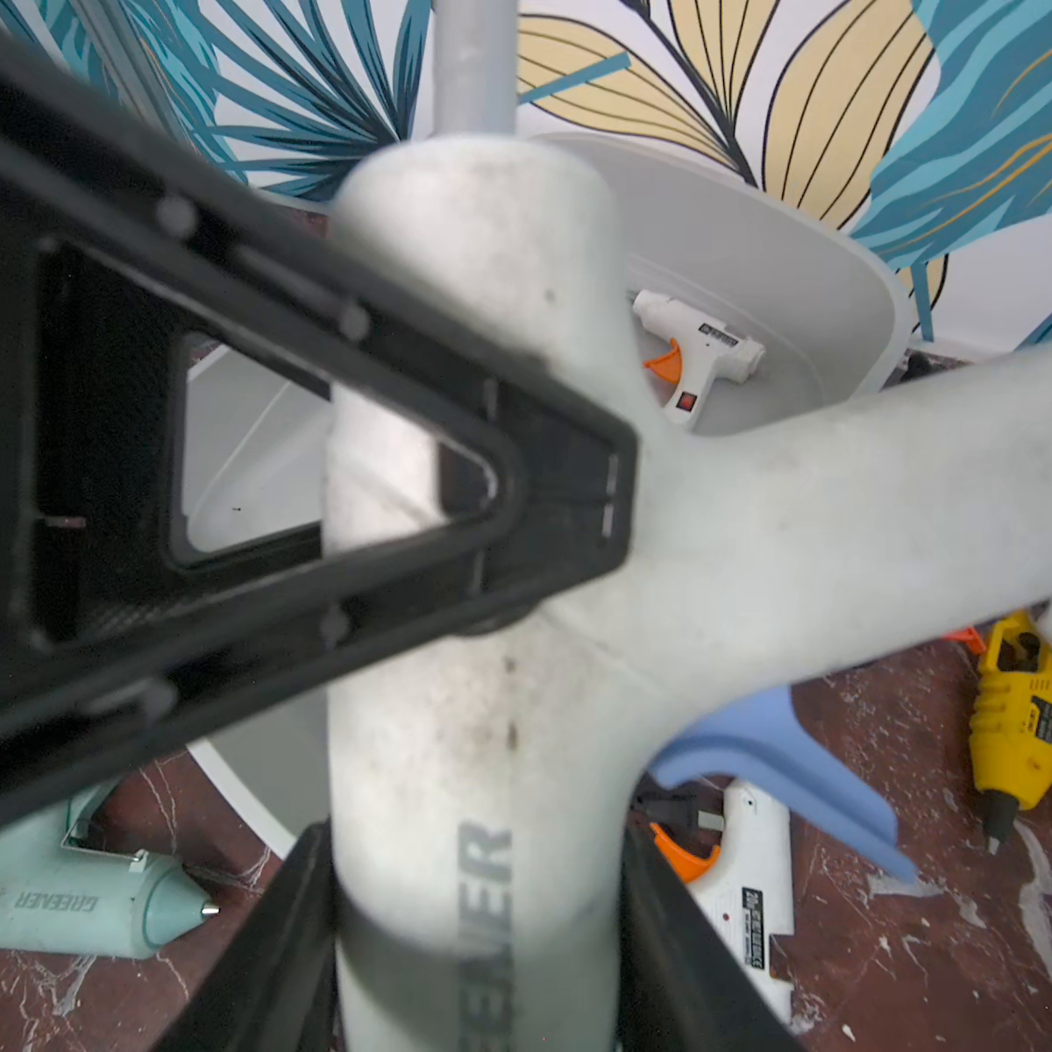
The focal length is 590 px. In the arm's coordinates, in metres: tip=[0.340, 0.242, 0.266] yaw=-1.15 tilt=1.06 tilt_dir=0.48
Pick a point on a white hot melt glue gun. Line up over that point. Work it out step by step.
White hot melt glue gun: at (465, 728)
Spot straight below the gripper: (475, 855)
Gap right in the picture ~ 0.002 m
Gap up in the picture ~ 0.009 m
Picture right, in the arm's axes = (cos(yaw), sin(yaw)) = (cos(-1.15), sin(-1.15)) = (0.408, -0.913)
Picture up, in the arm's axes = (-sin(yaw), cos(yaw)) = (0.913, 0.408)
Move = gap right * picture right + gap up * picture up = 0.002 * (0.408, -0.913) + 0.009 * (0.913, 0.408) = (0.009, 0.002) m
Goal = tip + move = (0.340, 0.242) + (0.009, 0.002) = (0.349, 0.244) m
Distance to move = sqrt(0.009**2 + 0.002**2) = 0.009 m
Lined up before moving (within 0.02 m)? 0.009 < 0.02, so yes
